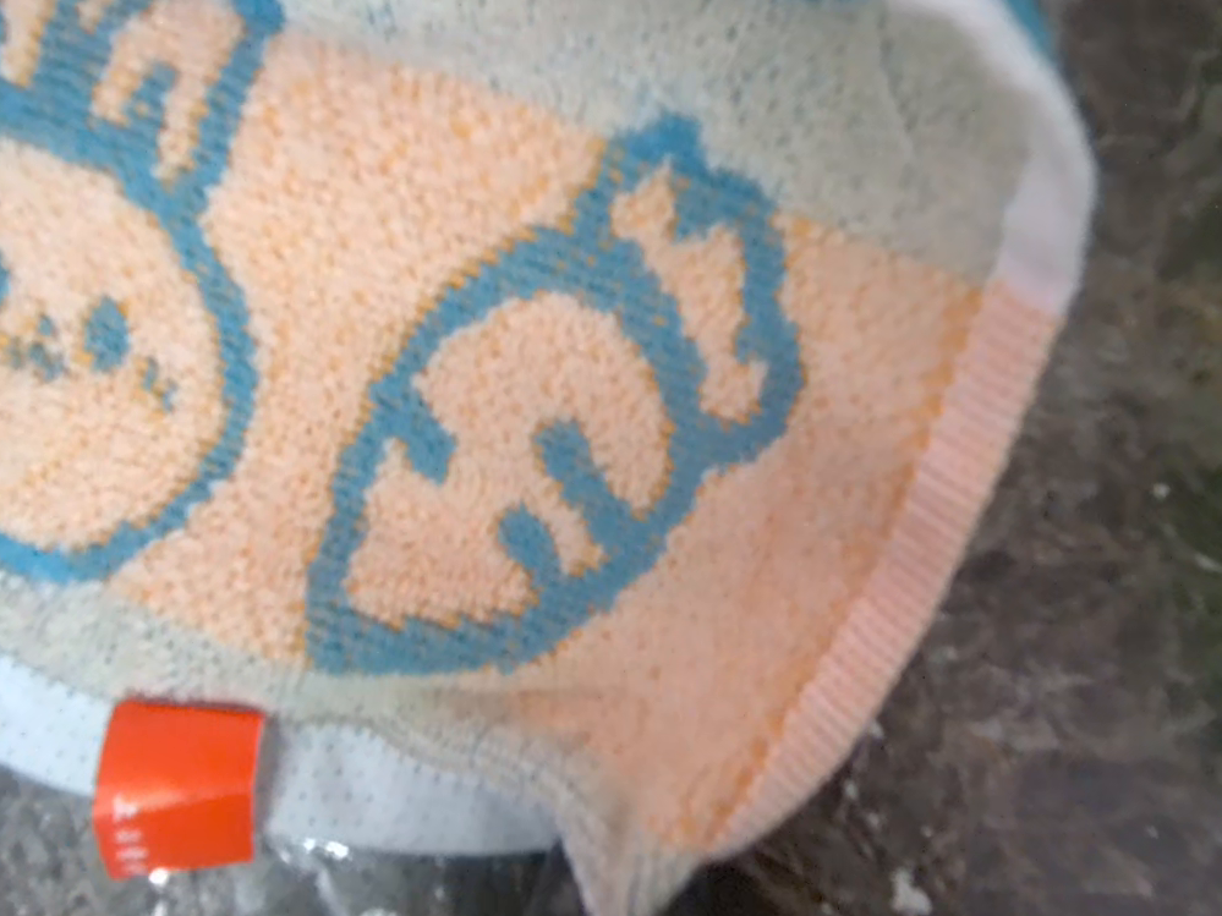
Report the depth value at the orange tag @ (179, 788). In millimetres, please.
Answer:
86 mm
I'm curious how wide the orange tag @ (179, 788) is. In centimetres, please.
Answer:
1.6 cm
